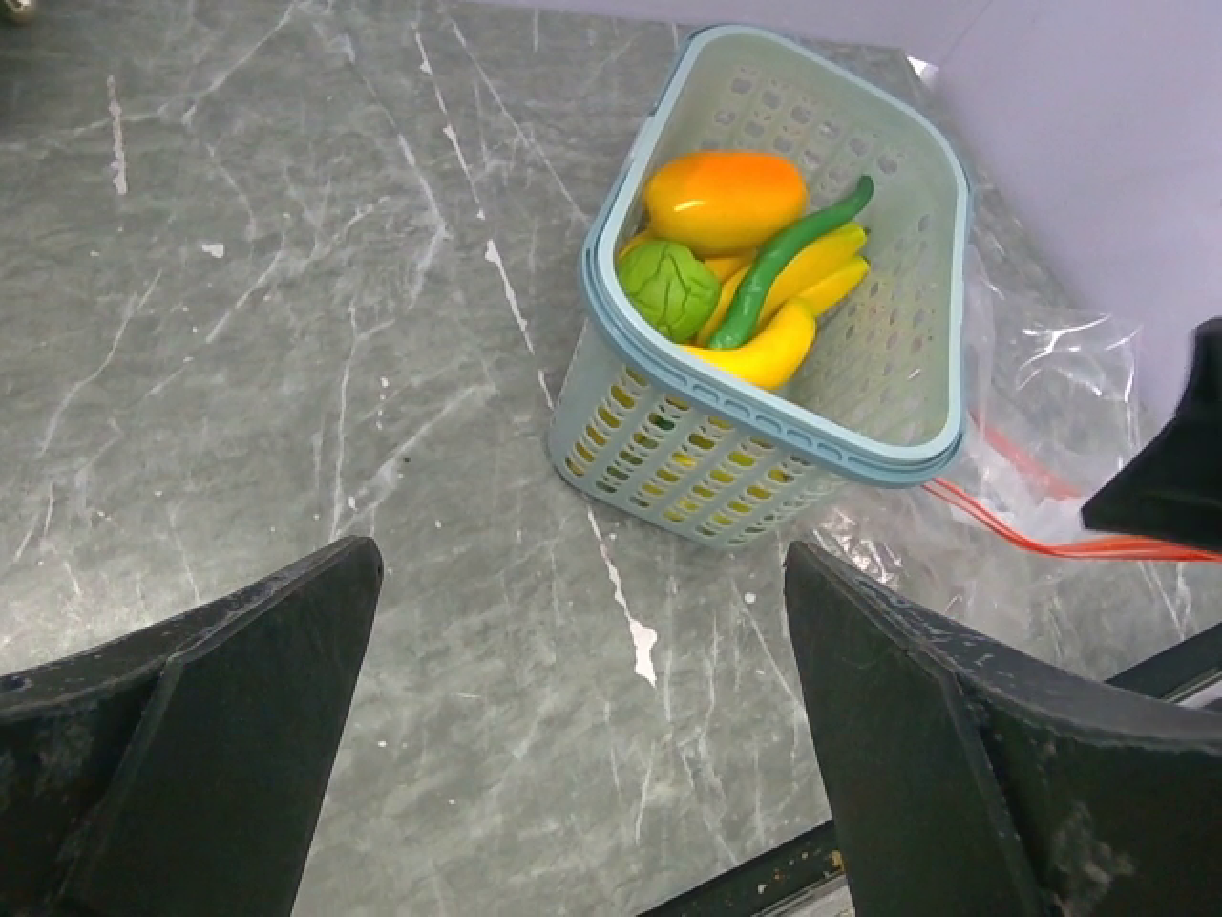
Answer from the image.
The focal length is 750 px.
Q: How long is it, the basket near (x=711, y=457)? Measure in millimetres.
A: Approx. 305 millimetres.
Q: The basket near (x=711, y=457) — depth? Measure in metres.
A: Approx. 0.372 metres.
